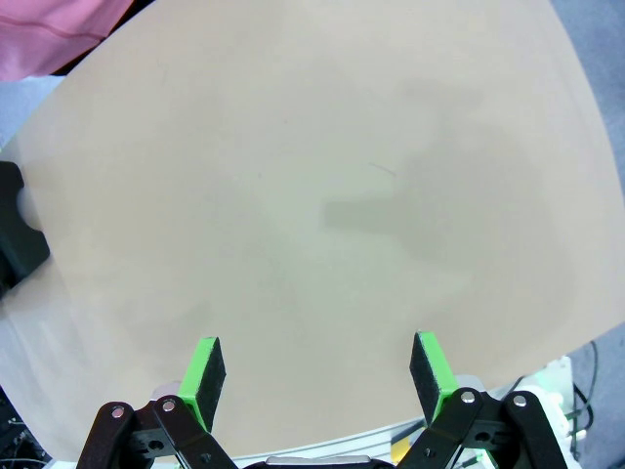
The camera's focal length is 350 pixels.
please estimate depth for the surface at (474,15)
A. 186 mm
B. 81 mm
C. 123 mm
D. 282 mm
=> D. 282 mm
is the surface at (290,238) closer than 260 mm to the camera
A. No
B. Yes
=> A. No
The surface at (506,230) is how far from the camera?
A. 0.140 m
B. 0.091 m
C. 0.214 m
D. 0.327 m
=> D. 0.327 m
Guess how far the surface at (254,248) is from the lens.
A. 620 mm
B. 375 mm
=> B. 375 mm
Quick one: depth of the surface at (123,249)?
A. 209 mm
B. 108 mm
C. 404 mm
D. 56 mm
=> C. 404 mm
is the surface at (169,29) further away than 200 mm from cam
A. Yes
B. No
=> A. Yes
